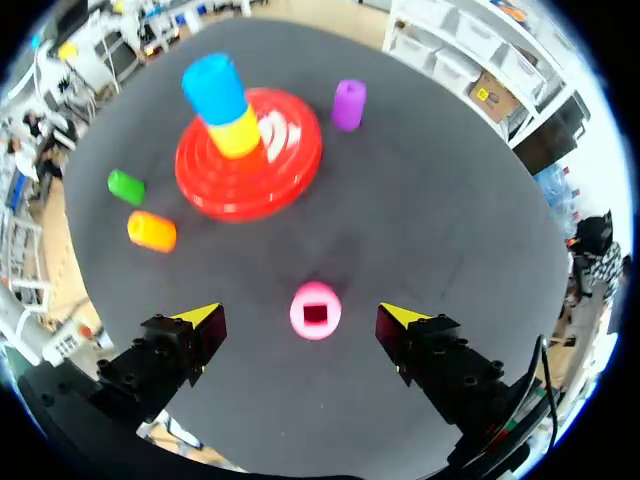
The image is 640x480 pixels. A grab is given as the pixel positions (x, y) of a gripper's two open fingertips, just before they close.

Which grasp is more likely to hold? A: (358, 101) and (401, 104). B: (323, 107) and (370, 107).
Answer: B

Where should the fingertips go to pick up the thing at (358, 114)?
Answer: [[325, 103], [370, 112]]

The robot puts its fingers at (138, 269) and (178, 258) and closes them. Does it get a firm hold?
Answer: No

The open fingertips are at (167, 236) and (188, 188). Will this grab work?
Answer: No

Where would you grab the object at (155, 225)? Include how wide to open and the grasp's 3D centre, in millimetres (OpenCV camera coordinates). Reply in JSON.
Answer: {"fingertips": [[150, 256], [162, 209]], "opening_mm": 52, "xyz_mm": [-162, -1, 183]}

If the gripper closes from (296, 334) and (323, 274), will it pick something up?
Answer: Yes

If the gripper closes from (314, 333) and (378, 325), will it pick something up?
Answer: No

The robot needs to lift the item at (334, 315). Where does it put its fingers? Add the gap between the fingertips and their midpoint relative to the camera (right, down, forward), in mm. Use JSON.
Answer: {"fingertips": [[282, 308], [348, 305]], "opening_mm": 54, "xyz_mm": [6, 60, 165]}

